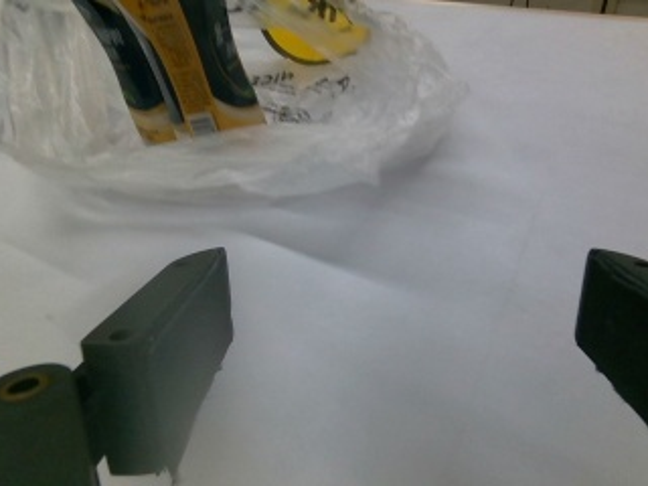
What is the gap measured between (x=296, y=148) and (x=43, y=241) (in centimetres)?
16.2

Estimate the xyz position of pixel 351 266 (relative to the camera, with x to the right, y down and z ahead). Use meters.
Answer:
(0.014, 0.011, 0.218)

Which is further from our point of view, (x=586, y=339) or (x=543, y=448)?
(x=543, y=448)

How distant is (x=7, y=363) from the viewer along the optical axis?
0.215m

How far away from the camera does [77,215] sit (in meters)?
0.293

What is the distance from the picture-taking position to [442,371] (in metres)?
0.169

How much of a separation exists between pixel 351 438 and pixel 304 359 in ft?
0.128

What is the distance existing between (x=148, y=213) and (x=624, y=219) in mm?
267

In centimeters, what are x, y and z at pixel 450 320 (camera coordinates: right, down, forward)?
(5.5, 3.3, 18.5)

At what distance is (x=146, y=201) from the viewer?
0.290 metres

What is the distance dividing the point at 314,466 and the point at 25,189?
11.62 inches

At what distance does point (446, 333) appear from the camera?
0.181 metres

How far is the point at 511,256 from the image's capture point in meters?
0.204

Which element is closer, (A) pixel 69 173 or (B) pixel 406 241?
(B) pixel 406 241

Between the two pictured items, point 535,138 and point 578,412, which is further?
point 535,138

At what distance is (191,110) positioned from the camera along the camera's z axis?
271 mm

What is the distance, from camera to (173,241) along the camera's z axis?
256 mm
